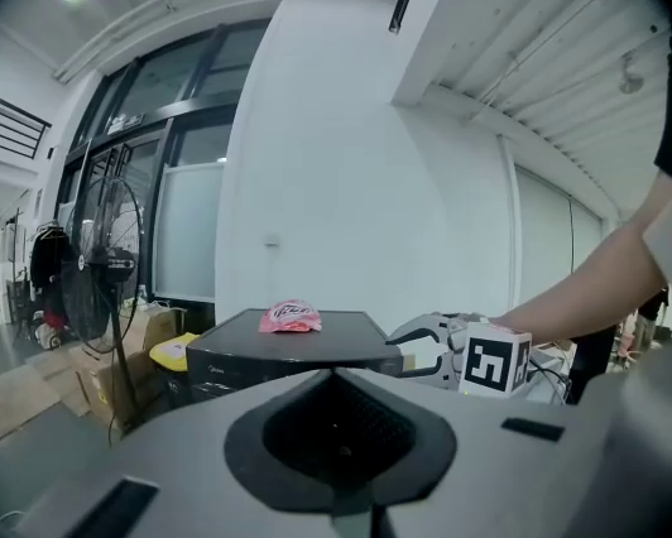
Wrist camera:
Query: dist the machine near (288, 340) to the spot at pixel (263, 207)? Report lengths in centimetres.
Result: Approximately 91.6 cm.
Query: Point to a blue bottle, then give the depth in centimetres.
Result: No blue bottle in view, so I can't say.
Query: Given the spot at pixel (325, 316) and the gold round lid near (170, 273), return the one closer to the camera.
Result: I can't see the gold round lid here.
